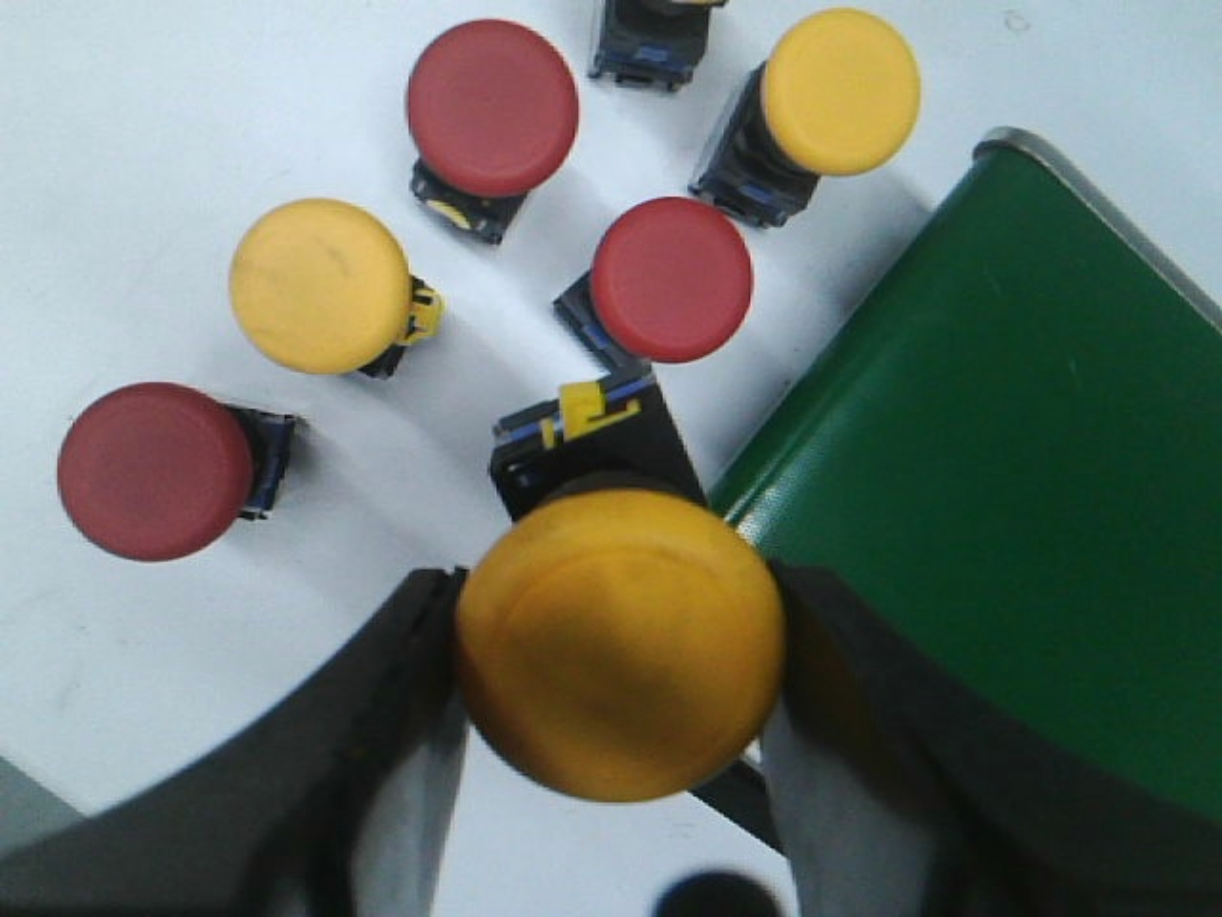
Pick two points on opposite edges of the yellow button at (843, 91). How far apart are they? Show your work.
Real size ~ 3.8 cm
Opposite edges: (762, 91), (919, 91)
Size in pixels = 919 - 762 = 157 px
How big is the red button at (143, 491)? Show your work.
Real size ~ 3.8 cm
Opposite edges: (113, 553), (194, 390)
Size in pixels = sqrt((194 - 113)**2 + (553 - 390)**2) = 182 px
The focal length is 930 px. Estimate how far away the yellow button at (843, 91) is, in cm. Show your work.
Distance from the camera = focal length * real size / size in pixels = 930 * 3.8 / 157 = 22.5 cm
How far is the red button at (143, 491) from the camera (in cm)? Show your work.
Distance from the camera = focal length * real size / size in pixels = 930 * 3.8 / 182 = 19.4 cm
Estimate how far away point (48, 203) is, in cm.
26.5
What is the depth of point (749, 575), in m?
0.109
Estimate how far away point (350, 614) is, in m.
0.282
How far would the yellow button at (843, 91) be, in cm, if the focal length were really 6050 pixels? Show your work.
Distance from the camera = focal length * real size / size in pixels = 6050 * 3.8 / 157 = 146.4 cm
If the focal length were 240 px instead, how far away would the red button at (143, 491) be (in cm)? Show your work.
Distance from the camera = focal length * real size / size in pixels = 240 * 3.8 / 182 = 5.0 cm
